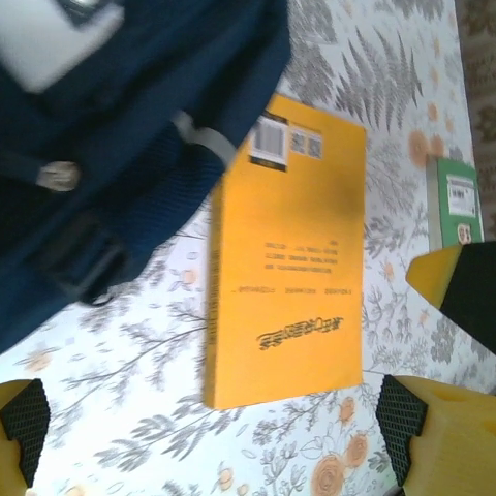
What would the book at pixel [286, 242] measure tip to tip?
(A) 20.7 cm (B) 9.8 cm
A
